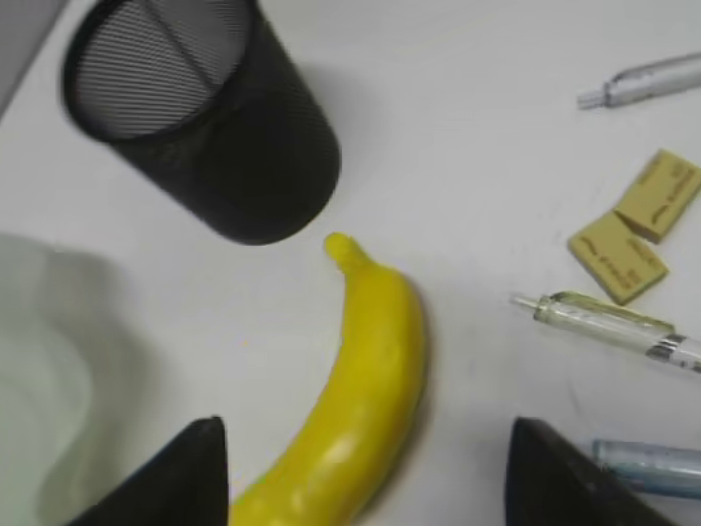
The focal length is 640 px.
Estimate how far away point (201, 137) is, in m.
0.238
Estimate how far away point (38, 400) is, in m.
0.313
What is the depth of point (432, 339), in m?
0.278
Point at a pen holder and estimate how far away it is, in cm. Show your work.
Pixel: (212, 125)
Edge pixels: (152, 181), (270, 24)
Size in pixels = sqrt((270 - 152)^2 + (181 - 24)^2) = 196 px
True size ≈ 7.6 cm
Depth = focal length * true size / size in pixels = 640 * 7.6 / 196 = 24.8 cm
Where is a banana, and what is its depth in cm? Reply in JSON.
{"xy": [350, 421], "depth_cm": 24.7}
